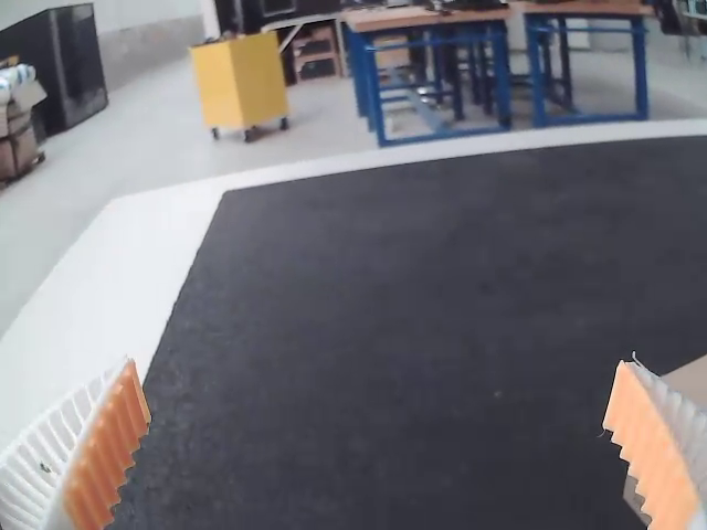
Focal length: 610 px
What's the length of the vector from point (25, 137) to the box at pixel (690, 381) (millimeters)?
Looks like 6187 millimeters.
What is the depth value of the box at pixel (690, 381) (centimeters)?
I'd say 28.9 centimeters.
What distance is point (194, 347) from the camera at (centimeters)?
54.2 centimeters from the camera.
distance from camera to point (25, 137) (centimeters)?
It's 498.8 centimeters away.
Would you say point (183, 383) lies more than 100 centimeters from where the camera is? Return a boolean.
False
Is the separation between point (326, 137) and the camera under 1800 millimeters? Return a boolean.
False
